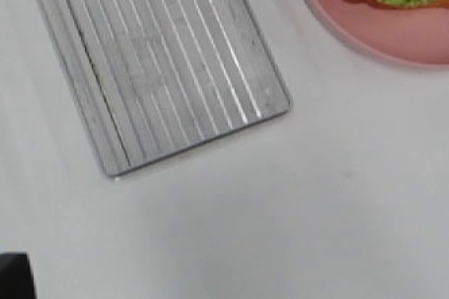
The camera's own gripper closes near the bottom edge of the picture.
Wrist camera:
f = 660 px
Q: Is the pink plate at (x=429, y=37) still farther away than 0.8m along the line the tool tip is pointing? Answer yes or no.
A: No
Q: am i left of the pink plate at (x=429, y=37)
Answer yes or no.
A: Yes
